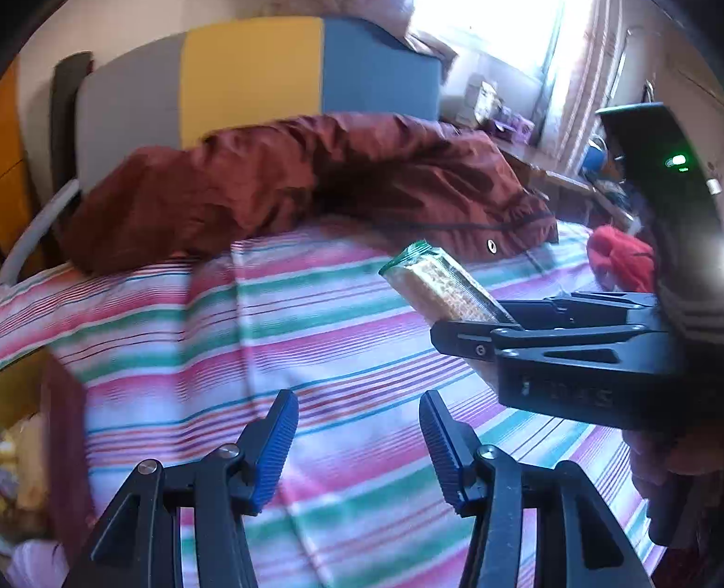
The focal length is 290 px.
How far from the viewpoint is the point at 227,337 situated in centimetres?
19.1

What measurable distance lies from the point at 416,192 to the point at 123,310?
308 mm

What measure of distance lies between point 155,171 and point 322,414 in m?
0.222

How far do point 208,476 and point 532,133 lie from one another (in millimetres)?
1646

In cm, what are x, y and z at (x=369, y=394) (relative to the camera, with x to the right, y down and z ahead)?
(0.5, 6.5, 18.0)

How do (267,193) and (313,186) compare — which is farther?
(313,186)

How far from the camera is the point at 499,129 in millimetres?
915

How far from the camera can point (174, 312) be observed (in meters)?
0.206

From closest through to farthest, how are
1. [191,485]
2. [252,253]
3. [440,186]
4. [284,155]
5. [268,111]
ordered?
[191,485] < [284,155] < [252,253] < [440,186] < [268,111]

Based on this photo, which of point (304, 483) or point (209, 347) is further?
point (209, 347)

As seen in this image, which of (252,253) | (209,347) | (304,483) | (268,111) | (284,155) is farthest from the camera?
(268,111)

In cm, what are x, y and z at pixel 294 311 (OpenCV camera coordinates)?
(-5.2, 1.3, 21.8)

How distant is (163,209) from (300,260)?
134 millimetres

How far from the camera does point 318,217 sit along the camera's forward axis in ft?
1.028

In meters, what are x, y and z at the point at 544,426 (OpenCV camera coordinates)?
(0.146, 0.101, 0.176)

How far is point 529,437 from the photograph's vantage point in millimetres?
169

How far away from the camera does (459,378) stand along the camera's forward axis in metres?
0.200

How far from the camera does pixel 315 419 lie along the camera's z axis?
6.34 inches

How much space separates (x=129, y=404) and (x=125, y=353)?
0.046 metres

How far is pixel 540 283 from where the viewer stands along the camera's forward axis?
30.6 cm

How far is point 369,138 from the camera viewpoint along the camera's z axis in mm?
271

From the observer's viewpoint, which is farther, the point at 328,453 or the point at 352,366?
the point at 352,366

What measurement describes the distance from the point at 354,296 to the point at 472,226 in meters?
0.165
